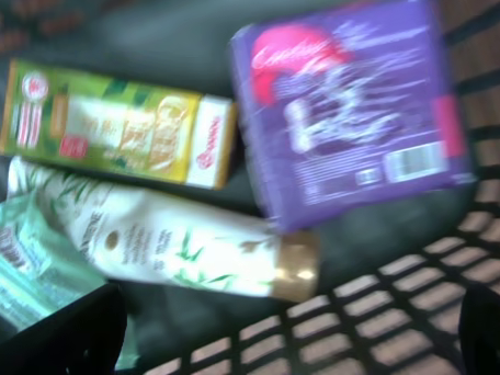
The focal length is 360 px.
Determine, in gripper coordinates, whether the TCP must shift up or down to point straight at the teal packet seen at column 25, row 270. down
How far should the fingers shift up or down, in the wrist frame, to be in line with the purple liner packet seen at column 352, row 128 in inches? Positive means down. -0.3
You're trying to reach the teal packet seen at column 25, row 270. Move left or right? left
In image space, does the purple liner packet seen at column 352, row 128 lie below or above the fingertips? above
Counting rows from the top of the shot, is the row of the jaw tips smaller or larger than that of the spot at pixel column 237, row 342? smaller
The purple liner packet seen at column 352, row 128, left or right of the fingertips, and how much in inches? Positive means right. +1.5
